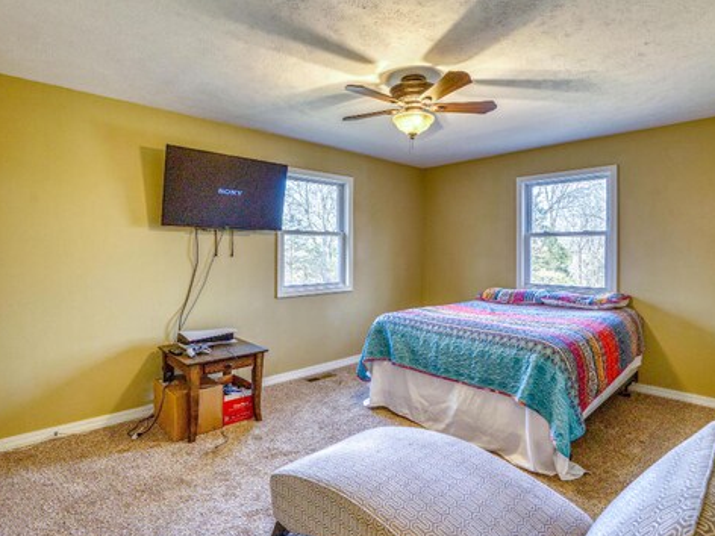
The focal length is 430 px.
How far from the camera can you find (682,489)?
0.97 meters

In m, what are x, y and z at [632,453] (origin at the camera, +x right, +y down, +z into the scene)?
(1.71, 1.15, 2.79)

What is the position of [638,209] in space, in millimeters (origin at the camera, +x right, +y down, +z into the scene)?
(2522, -533, 3913)

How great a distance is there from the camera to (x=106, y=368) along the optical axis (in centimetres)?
313

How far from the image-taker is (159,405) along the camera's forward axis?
10.2 ft

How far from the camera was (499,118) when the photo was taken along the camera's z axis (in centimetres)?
351

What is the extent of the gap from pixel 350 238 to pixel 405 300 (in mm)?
1235

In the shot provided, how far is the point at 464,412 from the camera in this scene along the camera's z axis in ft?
9.68

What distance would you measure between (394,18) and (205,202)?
2057 millimetres

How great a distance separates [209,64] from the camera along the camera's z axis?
248 centimetres

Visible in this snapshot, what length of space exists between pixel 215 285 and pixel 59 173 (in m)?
1.40

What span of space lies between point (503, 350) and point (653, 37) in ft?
6.20

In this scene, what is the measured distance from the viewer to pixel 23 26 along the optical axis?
6.74 ft

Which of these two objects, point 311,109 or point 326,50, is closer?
point 326,50

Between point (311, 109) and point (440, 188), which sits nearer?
point (311, 109)

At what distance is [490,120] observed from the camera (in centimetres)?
355

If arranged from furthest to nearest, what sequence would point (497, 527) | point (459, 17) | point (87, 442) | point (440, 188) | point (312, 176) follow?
point (440, 188) > point (312, 176) > point (87, 442) > point (459, 17) > point (497, 527)

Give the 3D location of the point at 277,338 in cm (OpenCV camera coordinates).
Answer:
(-77, 66, 413)

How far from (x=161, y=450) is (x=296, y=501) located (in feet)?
4.77

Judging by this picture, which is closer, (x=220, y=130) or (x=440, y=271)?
(x=220, y=130)

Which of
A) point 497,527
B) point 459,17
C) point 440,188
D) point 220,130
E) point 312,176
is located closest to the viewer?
point 497,527

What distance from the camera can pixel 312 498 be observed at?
1682mm

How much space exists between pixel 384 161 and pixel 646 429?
3.51 m
